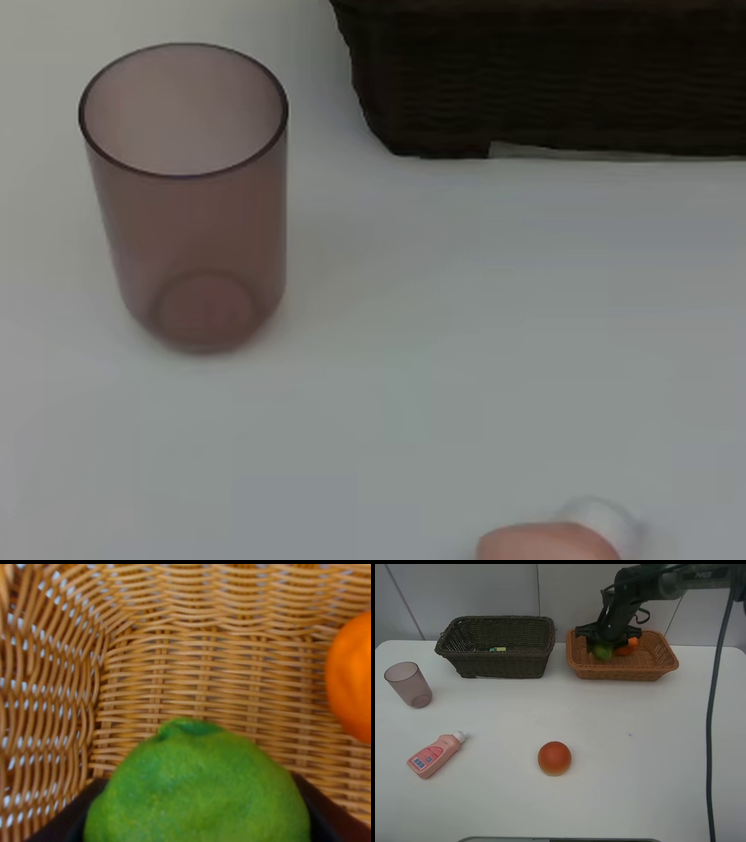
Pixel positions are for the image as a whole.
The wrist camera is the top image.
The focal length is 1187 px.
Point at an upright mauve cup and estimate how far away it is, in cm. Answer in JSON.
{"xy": [187, 195], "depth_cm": 38.4}
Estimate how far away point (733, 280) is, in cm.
50.0
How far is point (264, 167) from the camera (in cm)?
39.3
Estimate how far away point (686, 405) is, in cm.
46.2
